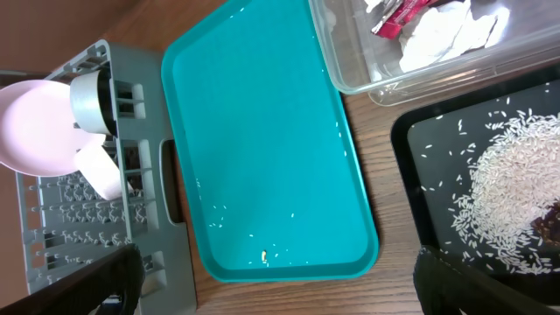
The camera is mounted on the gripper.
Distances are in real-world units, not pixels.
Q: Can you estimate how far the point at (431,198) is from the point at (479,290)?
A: about 265 mm
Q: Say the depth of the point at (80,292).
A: about 66 mm
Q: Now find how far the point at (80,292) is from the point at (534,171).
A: about 337 mm
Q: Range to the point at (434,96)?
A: about 298 mm
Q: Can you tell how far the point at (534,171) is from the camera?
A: about 255 mm
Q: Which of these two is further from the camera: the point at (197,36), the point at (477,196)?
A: the point at (197,36)
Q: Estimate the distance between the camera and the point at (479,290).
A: about 65 mm
